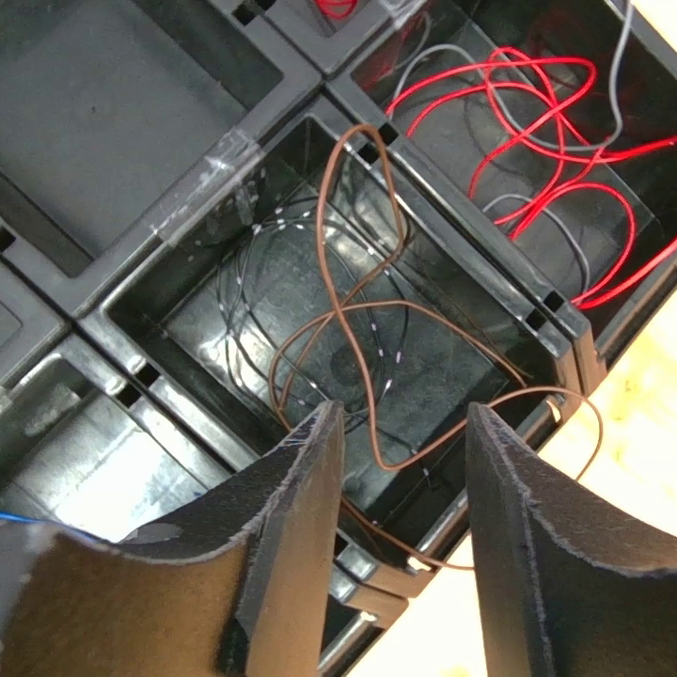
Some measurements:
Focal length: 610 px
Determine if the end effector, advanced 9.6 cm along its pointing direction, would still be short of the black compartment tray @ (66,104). Yes.
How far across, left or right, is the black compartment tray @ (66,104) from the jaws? Left: 15.8 cm.
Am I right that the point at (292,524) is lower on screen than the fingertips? Yes.
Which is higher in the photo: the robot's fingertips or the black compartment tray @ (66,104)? The black compartment tray @ (66,104).
